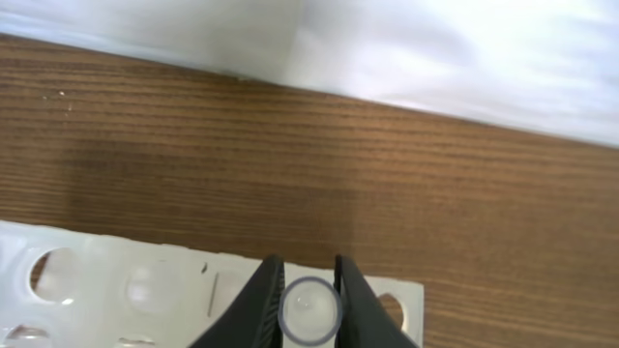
How much distance separates the camera from point 296,30?
a) 20.1 cm
b) 10.1 cm
a

Is point 338,128 farther from the camera than point 77,189, or is it the other way around?
a) point 338,128
b) point 77,189
a

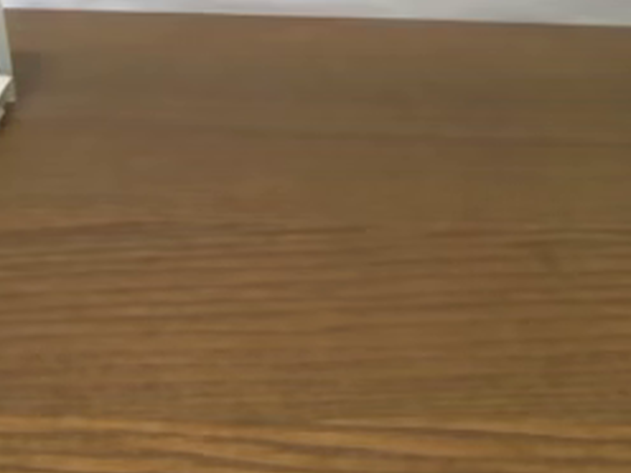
How much distance separates the camera from point 13,148?
a) 9.6 cm
b) 20.9 cm
c) 98.8 cm
d) 45.4 cm
d

Is point 545,115 farther from the camera than point 263,202, or is it the other way around?
a) point 263,202
b) point 545,115
b

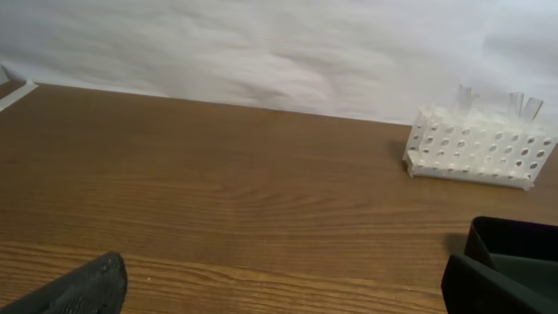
How much distance separates the camera from point 89,127?
a) 34.9 cm
b) 23.7 cm
c) 16.1 cm
d) 51.5 cm
d

Is point 332,210 farther from the camera than point 541,119, or is it the other way around?
a) point 541,119
b) point 332,210
a

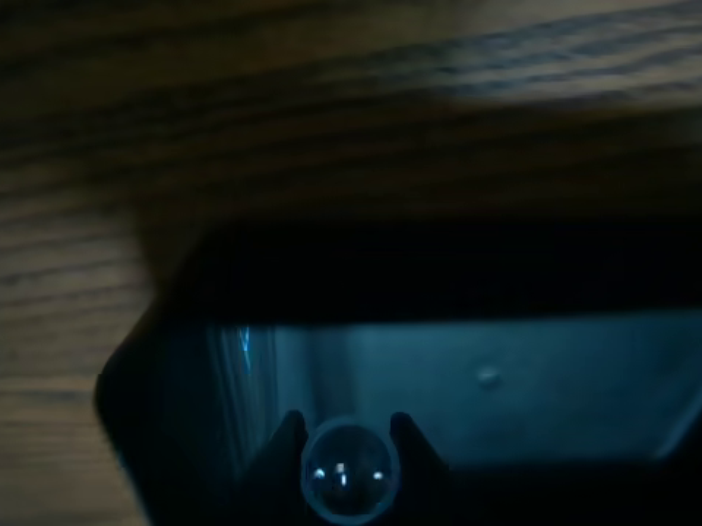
How much distance separates the camera from point 253,428?
a) 14.2 cm
b) 8.5 cm
a

Is point 170,116 farther from the camera than point 500,478, or is it the other way around?
a) point 170,116
b) point 500,478
b

